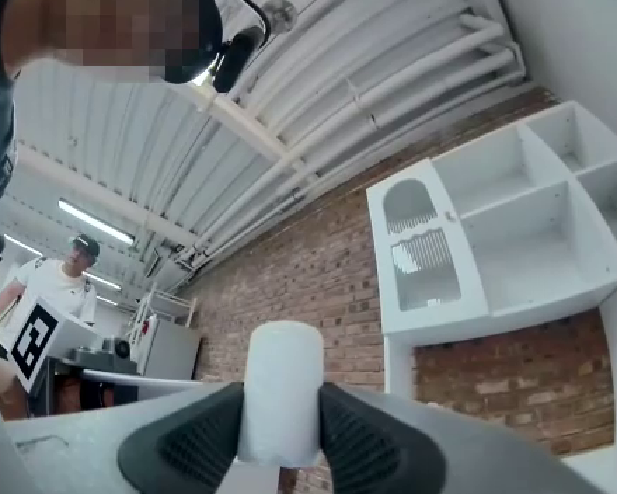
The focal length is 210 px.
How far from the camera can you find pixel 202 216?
9.270ft

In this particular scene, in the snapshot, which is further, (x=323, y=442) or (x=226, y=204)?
(x=226, y=204)

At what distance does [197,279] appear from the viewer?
3.459 meters

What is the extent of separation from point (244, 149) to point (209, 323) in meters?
2.031

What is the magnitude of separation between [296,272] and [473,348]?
125.5 centimetres

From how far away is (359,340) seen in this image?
1.031m

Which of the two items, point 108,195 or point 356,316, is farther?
point 108,195

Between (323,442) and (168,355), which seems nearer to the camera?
(323,442)

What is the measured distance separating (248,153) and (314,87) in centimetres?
90.8

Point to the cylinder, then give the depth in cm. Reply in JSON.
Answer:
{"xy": [283, 386], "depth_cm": 8.6}

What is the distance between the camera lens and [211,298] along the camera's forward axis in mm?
2606

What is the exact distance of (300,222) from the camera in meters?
1.999

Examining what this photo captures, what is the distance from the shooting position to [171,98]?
155.1cm

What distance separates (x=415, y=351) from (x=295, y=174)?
1554 mm

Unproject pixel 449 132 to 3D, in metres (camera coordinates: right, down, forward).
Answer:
(0.995, -0.817, 1.313)

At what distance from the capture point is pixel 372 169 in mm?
1683

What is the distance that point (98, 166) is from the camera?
199.4cm

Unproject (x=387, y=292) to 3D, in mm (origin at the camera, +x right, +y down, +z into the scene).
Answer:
(273, 151, 702)
